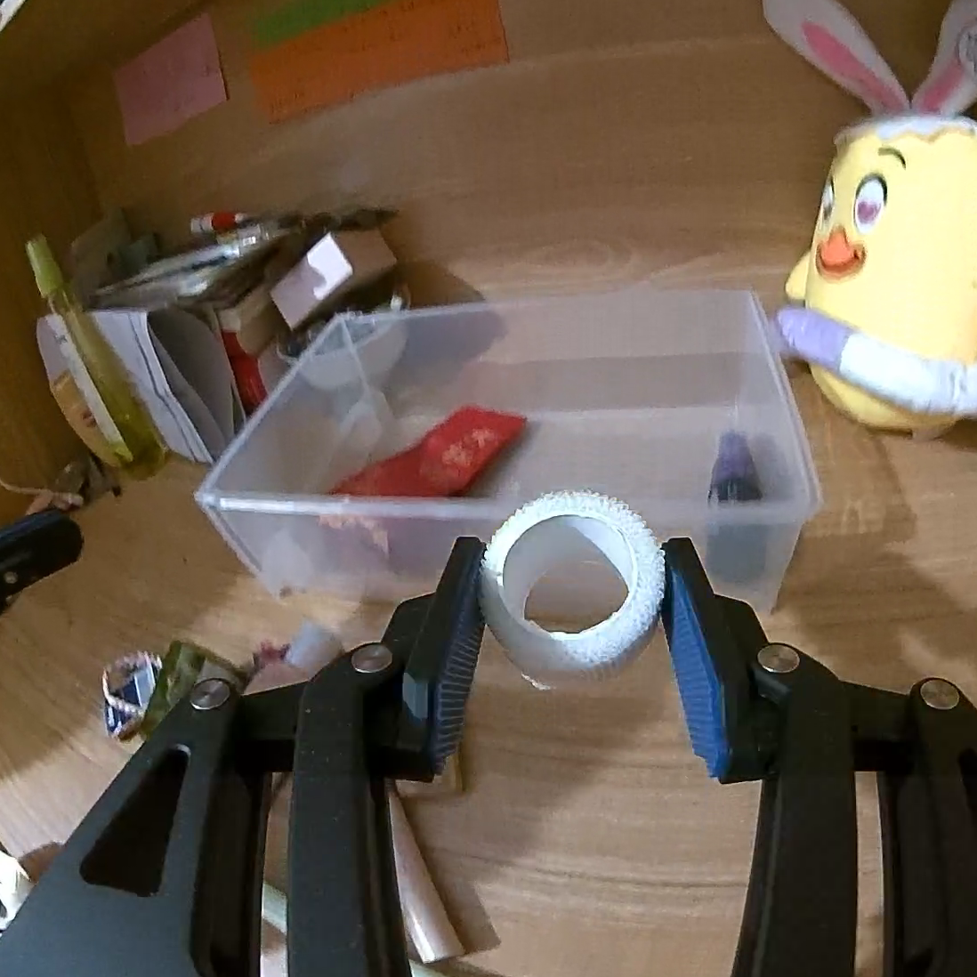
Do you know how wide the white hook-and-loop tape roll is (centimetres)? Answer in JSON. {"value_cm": 4}
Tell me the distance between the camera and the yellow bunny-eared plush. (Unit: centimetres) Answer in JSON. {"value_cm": 21}
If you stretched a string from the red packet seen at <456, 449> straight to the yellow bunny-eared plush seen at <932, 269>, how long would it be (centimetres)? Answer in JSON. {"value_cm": 27}
